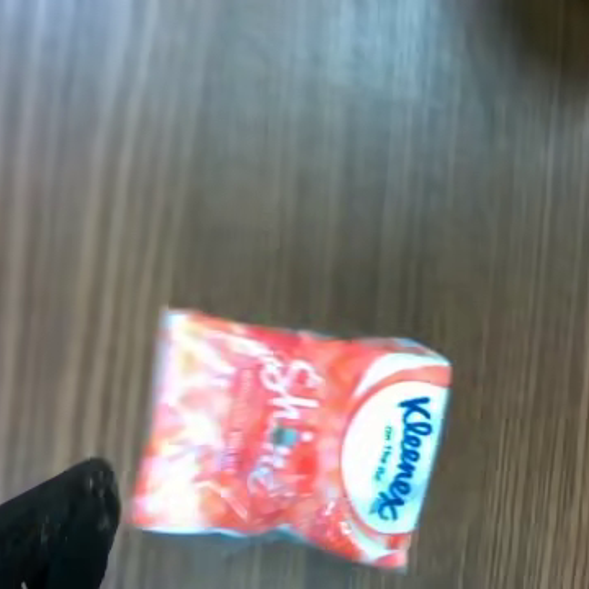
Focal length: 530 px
How far must the arm move sideways so the gripper is aligned with the red packet at <300, 414> in cm? Answer in a sentence. The lateral move that lines the hand up with the red packet at <300, 414> is 1.7 cm to the left.
Compute the depth of the red packet at <300, 414> in camera coordinates. In cm, please. Answer in a sentence. The z-distance from the camera to the red packet at <300, 414> is 12.3 cm.
